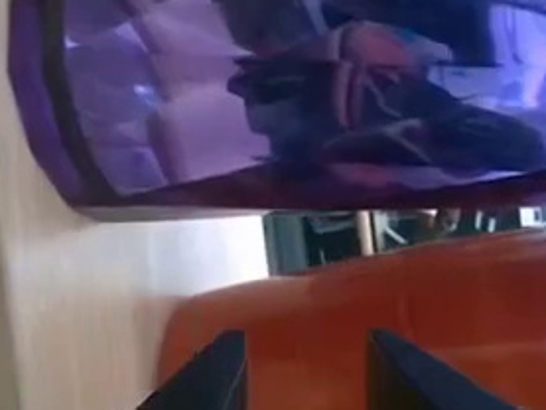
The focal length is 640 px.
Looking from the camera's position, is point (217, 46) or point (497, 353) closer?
point (217, 46)

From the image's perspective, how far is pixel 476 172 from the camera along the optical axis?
0.115 m

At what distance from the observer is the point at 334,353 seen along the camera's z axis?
160 mm

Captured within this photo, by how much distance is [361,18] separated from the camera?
116mm

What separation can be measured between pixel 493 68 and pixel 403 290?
6.9 centimetres

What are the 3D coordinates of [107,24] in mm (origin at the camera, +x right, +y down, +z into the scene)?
(-33, -35, 127)

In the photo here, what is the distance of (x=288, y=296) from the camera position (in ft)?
0.581

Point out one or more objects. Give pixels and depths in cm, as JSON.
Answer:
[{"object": "orange mug", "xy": [497, 330], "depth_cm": 15.0}, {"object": "tumbler", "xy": [458, 64], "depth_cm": 11.3}]

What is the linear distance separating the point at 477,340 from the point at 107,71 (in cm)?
10.2

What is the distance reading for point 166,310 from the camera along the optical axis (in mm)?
188

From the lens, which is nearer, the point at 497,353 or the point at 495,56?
the point at 495,56

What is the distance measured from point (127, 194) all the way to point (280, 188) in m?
0.035

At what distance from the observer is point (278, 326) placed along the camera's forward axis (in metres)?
0.170

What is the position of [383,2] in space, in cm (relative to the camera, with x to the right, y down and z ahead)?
(1.9, -3.5, 11.4)

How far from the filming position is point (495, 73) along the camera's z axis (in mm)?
112

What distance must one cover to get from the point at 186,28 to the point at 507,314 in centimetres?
9.7

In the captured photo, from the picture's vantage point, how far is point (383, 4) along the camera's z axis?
11.5cm

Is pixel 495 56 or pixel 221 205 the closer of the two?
pixel 495 56
